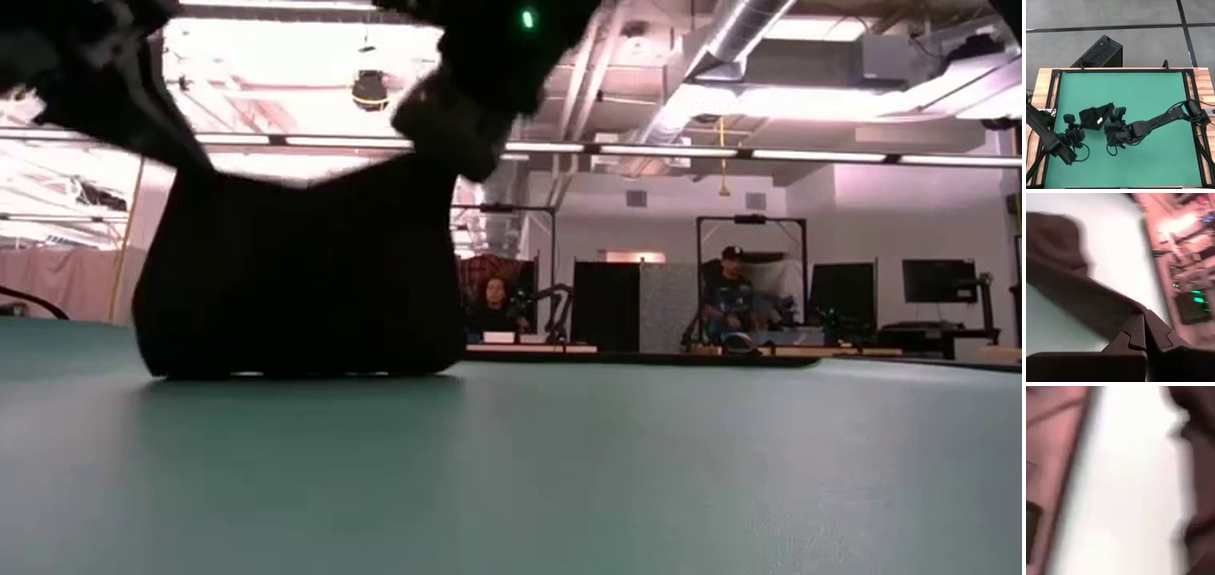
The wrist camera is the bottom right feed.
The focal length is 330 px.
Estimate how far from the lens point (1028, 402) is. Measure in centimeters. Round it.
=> Maybe 395 centimeters.
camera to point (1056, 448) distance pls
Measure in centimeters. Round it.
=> It's 298 centimeters away.
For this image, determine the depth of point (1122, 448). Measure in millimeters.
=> About 441 millimeters.
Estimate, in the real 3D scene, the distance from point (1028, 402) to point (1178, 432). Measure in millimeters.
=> I'd say 3816 millimeters.
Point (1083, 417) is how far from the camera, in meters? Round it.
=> Roughly 0.57 meters from the viewpoint.
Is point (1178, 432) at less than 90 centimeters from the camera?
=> Yes
